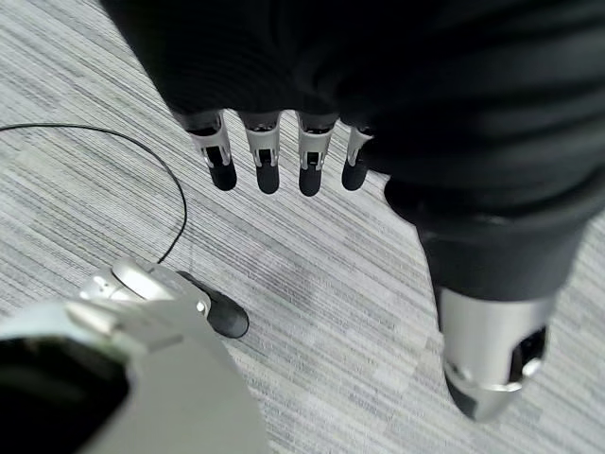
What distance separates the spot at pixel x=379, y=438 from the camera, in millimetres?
612 millimetres or so.
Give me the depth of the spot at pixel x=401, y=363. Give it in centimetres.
About 63.5 centimetres.
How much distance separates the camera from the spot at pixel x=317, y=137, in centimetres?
Somewhere near 14.6 centimetres.
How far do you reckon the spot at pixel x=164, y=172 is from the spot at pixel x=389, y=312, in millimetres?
My estimate is 550 millimetres.
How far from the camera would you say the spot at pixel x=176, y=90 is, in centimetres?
About 7.7 centimetres.
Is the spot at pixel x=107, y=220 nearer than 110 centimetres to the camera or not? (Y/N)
Y
